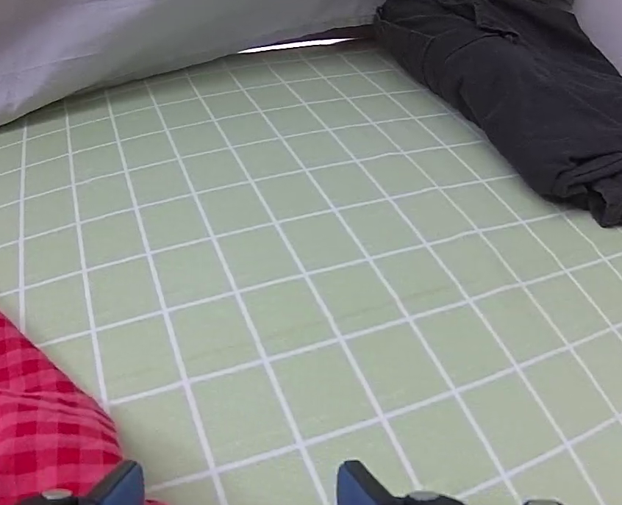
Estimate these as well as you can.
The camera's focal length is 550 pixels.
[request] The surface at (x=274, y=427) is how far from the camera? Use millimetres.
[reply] 218
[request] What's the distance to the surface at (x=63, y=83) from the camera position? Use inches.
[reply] 16.0
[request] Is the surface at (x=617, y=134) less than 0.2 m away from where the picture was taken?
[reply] no
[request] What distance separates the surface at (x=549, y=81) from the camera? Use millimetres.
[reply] 393
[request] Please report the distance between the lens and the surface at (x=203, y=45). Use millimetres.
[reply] 455
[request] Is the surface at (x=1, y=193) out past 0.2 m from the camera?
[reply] yes
